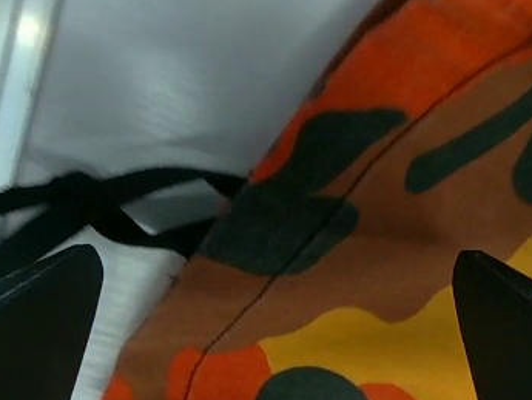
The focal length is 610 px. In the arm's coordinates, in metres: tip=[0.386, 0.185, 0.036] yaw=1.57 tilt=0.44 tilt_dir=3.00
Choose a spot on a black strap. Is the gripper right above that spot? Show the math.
Black strap: at (77, 198)
Spot straight below the gripper: (276, 249)
Offset right in the picture ≈ -0.050 m
Offset up in the picture ≈ 0.012 m
Picture right, in the arm's axes = (cos(yaw), sin(yaw)) = (cos(1.57), sin(1.57)) = (0.001, 1.000)
Picture up, in the arm's axes = (-sin(yaw), cos(yaw)) = (-1.000, 0.001)
Move = offset right × picture right + offset up × picture up = -0.050 × (0.001, 1.000) + 0.012 × (-1.000, 0.001) = (-0.012, -0.050) m
Goal = tip + move = (0.386, 0.185) + (-0.012, -0.050) = (0.374, 0.135) m
Length of the move = √((-0.012)² + (-0.050)²) = 0.051 m
Lined up (within 0.02 m)? 0.051 ≥ 0.02, so no
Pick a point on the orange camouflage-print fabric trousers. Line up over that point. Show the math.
Orange camouflage-print fabric trousers: at (506, 113)
Spot straight below the gripper: (276, 249)
Offset right in the picture ≈ 0.053 m
Offset up in the picture ≈ 0.037 m
Picture right, in the arm's axes = (cos(yaw), sin(yaw)) = (cos(1.57), sin(1.57)) = (0.001, 1.000)
Picture up, in the arm's axes = (-sin(yaw), cos(yaw)) = (-1.000, 0.001)
Move = offset right × picture right + offset up × picture up = 0.053 × (0.001, 1.000) + 0.037 × (-1.000, 0.001) = (-0.037, 0.053) m
Goal = tip + move = (0.386, 0.185) + (-0.037, 0.053) = (0.349, 0.238) m
Length of the move = √((-0.037)² + 0.053²) = 0.065 m
Lined up to begin with (within 0.02 m)? 0.065 ≥ 0.02, so no
